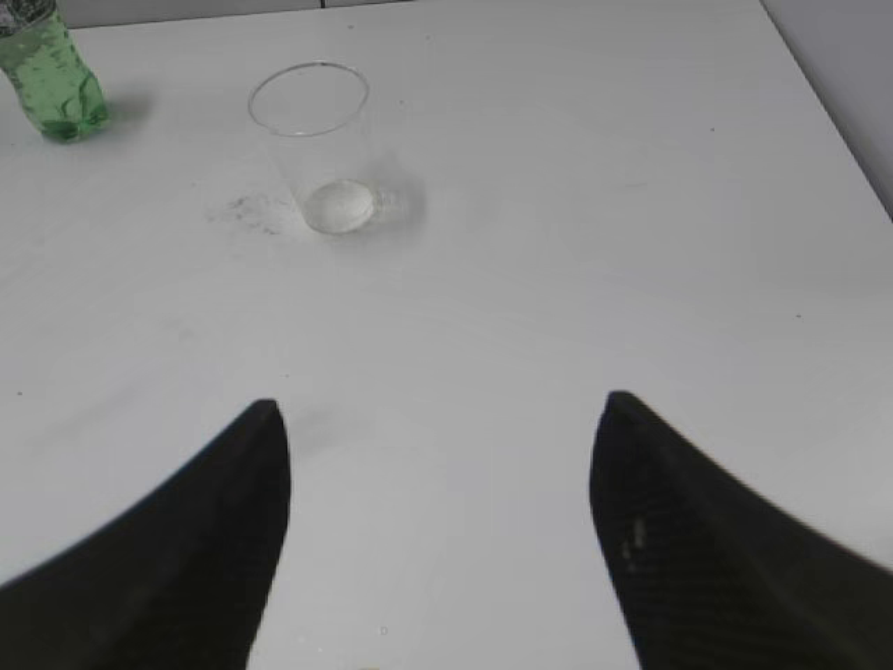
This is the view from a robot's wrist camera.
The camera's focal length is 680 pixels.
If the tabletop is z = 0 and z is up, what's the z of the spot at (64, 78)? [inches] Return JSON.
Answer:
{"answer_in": 1.8}
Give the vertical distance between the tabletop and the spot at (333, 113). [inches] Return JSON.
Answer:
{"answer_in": 2.3}
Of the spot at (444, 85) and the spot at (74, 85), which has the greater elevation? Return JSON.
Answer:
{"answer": "spot at (74, 85)"}
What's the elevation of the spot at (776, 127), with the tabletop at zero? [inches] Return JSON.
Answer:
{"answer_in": 0.0}
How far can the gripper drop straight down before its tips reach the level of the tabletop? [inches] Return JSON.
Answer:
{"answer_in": 8.7}
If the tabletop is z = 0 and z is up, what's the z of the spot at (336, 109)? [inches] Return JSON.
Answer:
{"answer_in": 2.4}
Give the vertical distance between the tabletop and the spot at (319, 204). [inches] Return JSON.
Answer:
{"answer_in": 1.1}
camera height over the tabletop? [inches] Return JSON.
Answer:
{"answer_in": 13.0}
